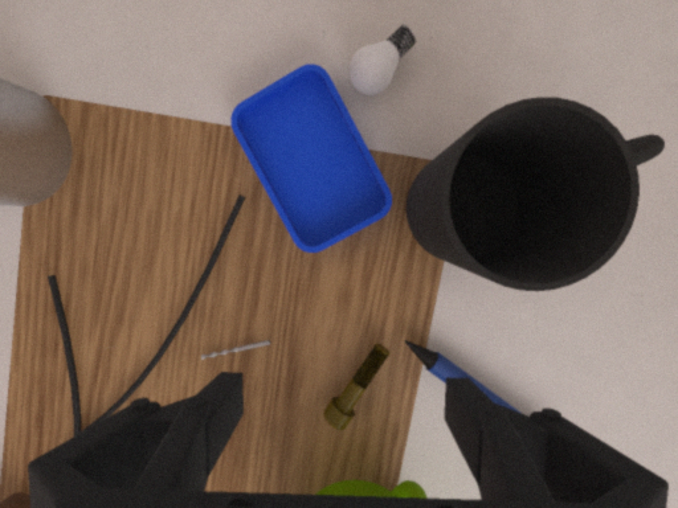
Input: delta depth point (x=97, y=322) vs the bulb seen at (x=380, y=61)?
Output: 5.0 centimetres.
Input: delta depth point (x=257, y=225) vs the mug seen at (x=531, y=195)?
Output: 3.2 centimetres.
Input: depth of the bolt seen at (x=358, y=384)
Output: 22.5 centimetres.
